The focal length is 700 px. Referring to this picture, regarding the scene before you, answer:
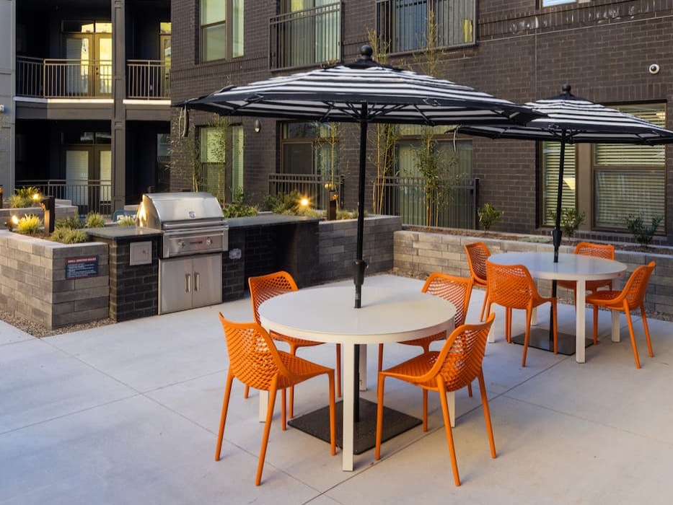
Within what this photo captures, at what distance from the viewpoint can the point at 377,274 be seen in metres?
10.6

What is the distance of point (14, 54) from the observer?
18.8 m

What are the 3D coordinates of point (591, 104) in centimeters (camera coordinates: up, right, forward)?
(139, 240, 650)

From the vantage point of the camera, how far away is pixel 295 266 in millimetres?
9628

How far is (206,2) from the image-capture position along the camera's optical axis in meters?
17.2

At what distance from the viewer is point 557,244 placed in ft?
22.4

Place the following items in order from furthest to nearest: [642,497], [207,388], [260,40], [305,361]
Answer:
[260,40] → [207,388] → [305,361] → [642,497]

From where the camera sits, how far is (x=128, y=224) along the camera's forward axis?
28.7ft

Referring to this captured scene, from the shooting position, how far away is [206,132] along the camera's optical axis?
682 inches

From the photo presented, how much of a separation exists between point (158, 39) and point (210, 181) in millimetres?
6151

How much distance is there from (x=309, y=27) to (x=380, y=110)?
33.3ft

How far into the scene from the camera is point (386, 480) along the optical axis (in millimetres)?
3789

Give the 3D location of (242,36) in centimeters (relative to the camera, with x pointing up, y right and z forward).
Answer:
(496, -215, 1635)

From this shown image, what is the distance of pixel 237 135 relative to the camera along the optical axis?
1666 cm

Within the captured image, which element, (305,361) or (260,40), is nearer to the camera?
(305,361)

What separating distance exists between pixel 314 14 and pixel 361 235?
10912mm

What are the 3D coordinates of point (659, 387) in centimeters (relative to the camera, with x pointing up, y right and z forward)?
(-103, 247, 524)

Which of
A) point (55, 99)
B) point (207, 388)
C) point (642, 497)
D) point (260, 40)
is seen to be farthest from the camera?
point (55, 99)

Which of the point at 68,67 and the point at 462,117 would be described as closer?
the point at 462,117

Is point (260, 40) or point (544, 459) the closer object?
point (544, 459)

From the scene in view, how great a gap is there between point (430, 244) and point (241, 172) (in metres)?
7.39

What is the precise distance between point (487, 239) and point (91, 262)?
5.03 m

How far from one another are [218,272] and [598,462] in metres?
5.47
